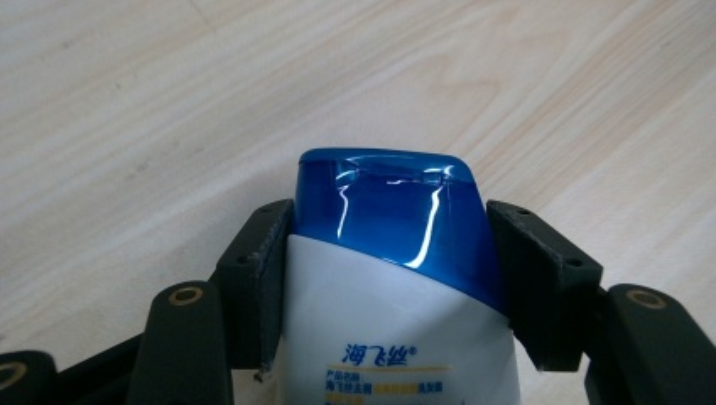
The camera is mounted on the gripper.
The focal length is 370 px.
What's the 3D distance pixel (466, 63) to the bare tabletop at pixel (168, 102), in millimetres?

Around 117 mm.

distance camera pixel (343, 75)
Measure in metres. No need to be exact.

Around 0.14 m.

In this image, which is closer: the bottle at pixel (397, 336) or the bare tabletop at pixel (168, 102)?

The bottle.

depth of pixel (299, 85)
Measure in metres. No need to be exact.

Around 0.14 m.

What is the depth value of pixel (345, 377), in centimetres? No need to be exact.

Around 7 cm.

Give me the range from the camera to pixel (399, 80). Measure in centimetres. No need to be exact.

Around 14 cm.

